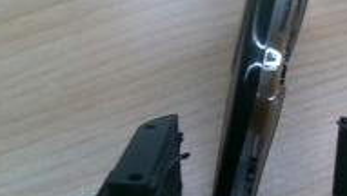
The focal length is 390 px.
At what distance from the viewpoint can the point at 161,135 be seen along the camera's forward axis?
87 mm

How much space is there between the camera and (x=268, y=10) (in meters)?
0.10

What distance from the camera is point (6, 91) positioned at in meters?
0.14

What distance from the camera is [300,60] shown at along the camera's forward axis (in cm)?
14.8

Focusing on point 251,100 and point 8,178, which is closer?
point 251,100

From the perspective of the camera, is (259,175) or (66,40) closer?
(259,175)

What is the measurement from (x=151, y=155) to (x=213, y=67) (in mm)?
73

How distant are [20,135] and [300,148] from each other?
9.1 centimetres

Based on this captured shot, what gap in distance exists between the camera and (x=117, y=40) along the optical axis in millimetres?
152

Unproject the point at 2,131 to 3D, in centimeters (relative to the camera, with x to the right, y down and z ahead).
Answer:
(-5.4, 1.1, 13.1)

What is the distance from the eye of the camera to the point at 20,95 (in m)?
0.14

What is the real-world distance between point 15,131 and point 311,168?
96mm

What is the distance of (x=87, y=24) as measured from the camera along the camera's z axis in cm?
15.7

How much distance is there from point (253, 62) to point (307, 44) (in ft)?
0.23

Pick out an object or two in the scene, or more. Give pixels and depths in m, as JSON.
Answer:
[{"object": "dispenser", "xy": [266, 77], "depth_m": 0.091}]

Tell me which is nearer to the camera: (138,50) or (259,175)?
(259,175)

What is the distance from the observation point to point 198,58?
0.485 ft

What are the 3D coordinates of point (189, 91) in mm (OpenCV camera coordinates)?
(6, -2, 140)
